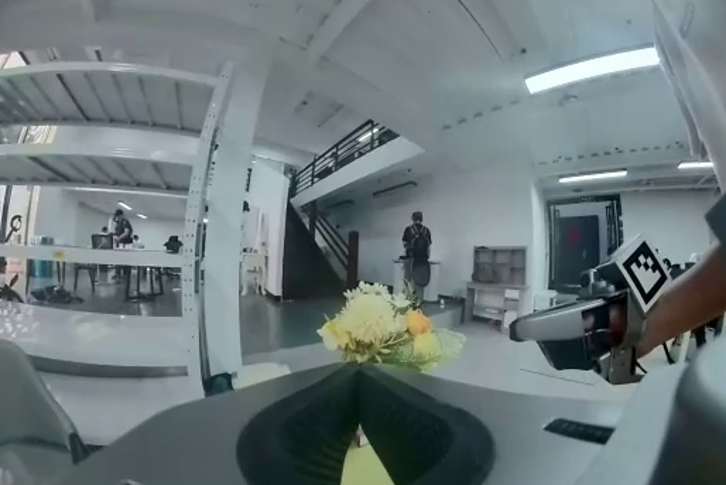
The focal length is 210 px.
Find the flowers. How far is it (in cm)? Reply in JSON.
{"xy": [376, 321], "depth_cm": 24.1}
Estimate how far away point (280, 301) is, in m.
3.31
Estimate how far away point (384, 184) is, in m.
5.02
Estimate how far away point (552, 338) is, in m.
0.17
